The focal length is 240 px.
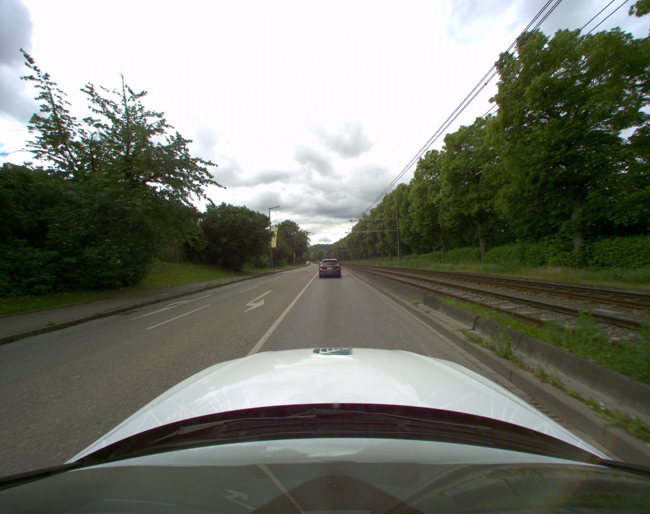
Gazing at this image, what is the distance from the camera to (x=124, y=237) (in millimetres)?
11506

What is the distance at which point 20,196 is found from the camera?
9.19 meters

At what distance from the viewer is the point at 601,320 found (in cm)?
511

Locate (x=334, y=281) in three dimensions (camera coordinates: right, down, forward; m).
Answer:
(0.33, 1.66, 15.56)

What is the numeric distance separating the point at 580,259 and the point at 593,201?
2928 mm

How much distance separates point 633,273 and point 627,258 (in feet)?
10.8

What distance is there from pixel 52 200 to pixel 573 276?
24.5 meters

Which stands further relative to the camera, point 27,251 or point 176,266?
point 176,266

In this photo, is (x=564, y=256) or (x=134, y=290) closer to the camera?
(x=134, y=290)

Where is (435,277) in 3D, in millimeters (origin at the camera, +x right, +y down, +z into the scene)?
(6929, 1433, 15820)

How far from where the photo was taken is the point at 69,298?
9582 mm

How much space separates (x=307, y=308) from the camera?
24.3 ft

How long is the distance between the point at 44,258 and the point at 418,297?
1431 centimetres

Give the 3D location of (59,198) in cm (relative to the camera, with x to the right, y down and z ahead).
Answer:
(-1299, -273, 1171)

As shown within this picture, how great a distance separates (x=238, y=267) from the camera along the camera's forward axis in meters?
28.6

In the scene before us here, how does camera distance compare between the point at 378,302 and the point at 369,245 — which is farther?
the point at 369,245

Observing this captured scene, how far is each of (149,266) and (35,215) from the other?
4.93 meters

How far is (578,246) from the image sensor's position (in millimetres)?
13313

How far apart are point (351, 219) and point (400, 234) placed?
9340 millimetres

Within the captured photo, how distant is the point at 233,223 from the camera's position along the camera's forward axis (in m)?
26.0

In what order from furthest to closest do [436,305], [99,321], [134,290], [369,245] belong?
[369,245]
[134,290]
[99,321]
[436,305]

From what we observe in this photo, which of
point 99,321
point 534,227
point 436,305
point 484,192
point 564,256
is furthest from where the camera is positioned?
point 484,192

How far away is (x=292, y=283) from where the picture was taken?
1515 centimetres
